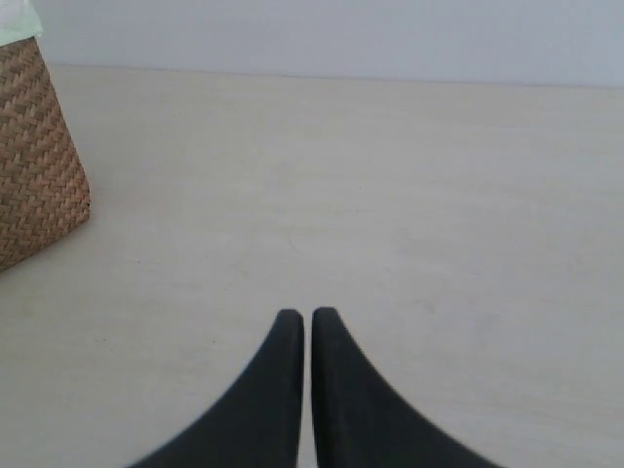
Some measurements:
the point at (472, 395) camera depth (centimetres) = 28
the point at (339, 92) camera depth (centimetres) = 62
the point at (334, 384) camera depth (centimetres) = 8
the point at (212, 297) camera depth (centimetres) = 35
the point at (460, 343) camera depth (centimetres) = 31
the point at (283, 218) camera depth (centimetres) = 42
